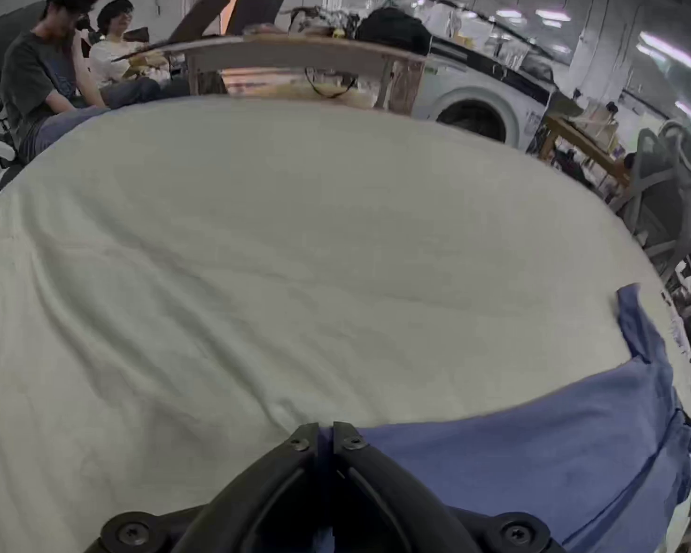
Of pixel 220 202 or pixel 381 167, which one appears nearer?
pixel 220 202

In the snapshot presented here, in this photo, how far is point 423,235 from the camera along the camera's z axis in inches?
10.56

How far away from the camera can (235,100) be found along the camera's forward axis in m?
0.558

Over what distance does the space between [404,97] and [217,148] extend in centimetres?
91.3

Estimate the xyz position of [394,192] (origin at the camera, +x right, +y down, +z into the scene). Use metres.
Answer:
(0.061, -0.103, 0.315)

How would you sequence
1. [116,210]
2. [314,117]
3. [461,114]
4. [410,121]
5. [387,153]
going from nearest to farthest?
[116,210]
[387,153]
[314,117]
[410,121]
[461,114]

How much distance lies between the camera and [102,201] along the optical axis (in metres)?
0.224

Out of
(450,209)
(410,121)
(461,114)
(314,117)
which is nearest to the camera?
(450,209)

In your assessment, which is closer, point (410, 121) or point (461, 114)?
point (410, 121)

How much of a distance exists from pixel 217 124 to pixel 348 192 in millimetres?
323

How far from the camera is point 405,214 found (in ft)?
0.939

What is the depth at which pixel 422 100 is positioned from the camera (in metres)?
0.903

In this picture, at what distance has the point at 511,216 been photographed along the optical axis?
0.358 meters

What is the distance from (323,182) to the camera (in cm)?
30.0

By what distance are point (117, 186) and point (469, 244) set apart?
0.432 meters

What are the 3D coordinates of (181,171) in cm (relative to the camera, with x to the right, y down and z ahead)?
(-20.1, -13.9, 28.0)

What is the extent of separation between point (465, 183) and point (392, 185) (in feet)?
0.494

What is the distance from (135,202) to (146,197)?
1.4 cm

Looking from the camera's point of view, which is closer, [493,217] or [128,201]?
[128,201]

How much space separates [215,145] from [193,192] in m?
0.140

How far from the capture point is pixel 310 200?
269mm

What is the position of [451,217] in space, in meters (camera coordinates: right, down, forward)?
(0.127, -0.072, 0.306)

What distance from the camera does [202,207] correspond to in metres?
0.237
